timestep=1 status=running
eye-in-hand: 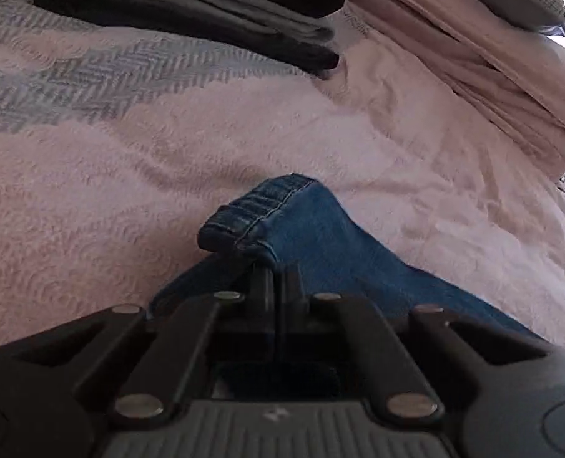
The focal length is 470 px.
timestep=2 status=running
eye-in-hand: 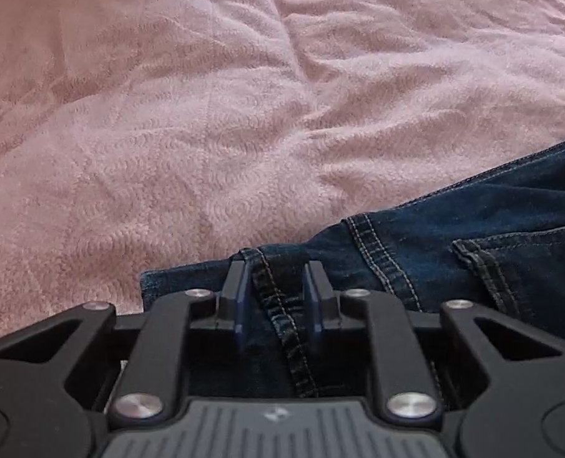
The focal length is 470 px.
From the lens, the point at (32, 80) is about 14.3 inches away.
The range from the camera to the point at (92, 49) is 14.8 inches.
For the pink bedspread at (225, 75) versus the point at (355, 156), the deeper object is the pink bedspread at (225, 75).
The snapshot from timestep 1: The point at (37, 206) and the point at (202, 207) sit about 3.2 inches from each other.
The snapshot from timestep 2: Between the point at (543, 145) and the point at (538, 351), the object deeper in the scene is the point at (543, 145).
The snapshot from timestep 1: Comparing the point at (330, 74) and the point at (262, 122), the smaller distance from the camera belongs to the point at (262, 122).
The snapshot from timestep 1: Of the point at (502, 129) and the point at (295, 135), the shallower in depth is the point at (295, 135).
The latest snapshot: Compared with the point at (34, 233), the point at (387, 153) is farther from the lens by 1.8 inches.
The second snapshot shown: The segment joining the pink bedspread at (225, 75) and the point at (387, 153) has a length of 5.8 inches.
